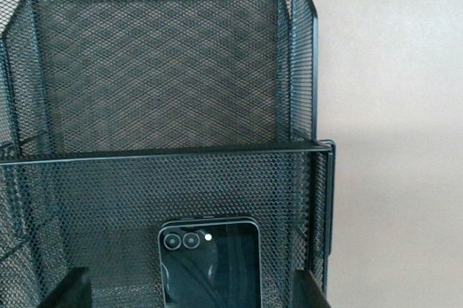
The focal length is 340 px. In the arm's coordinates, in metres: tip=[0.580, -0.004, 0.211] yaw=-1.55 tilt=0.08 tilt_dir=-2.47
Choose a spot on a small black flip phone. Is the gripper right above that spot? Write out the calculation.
Small black flip phone: pixel (211, 271)
Spot straight below the gripper: (195, 219)
Offset right in the image ≈ 0.011 m
Offset up in the image ≈ -0.038 m
Image right, in the arm's axes = (cos(yaw), sin(yaw)) = (cos(-1.55), sin(-1.55)) = (0.021, -1.000)
Image up, in the arm's axes = (-sin(yaw), cos(yaw)) = (1.000, 0.021)
Move = offset right * image right + offset up * image up = 0.011 * (0.021, -1.000) + (-0.038) * (1.000, 0.021) = (-0.038, -0.012) m
New position = tip + move = (0.580, -0.004) + (-0.038, -0.012) = (0.542, -0.016) m
Distance to move = sqrt((-0.038)^2 + (-0.012)^2) = 0.040 m
Lined up (within 0.02 m)? 0.040 >= 0.02, so no
